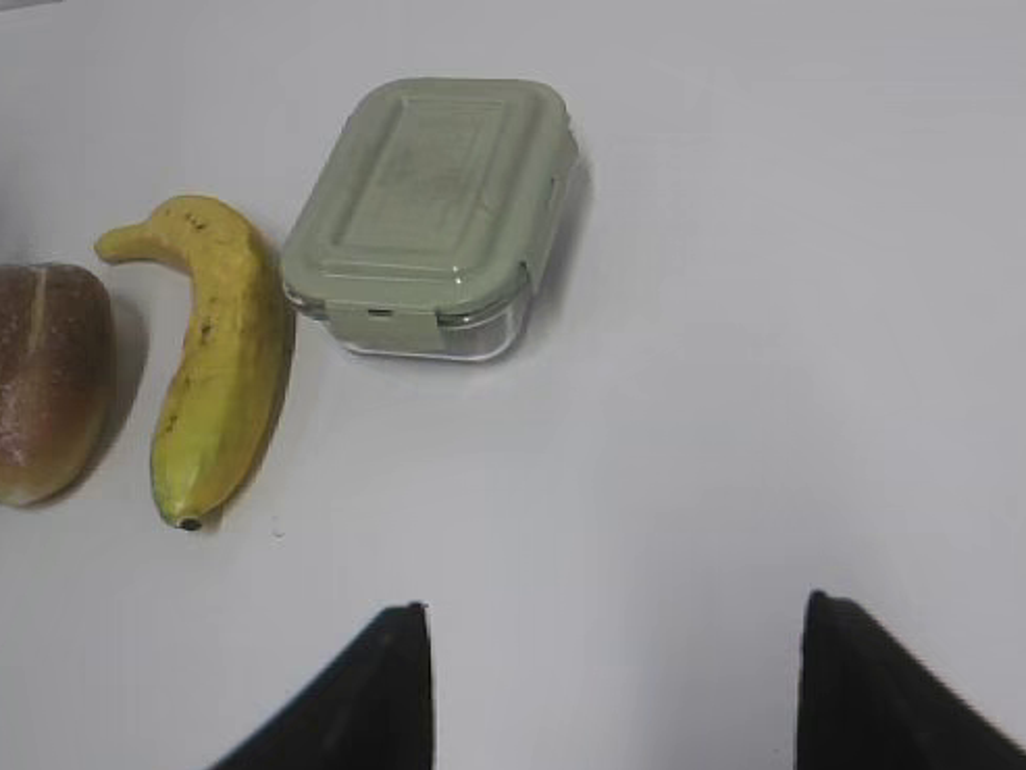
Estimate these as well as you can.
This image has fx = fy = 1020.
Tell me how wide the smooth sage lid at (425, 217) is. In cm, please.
Around 11 cm.

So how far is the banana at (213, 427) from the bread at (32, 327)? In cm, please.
Around 8 cm.

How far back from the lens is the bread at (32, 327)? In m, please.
Around 0.41 m.

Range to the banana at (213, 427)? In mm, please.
Around 403 mm.

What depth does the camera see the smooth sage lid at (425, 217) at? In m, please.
Around 0.42 m.

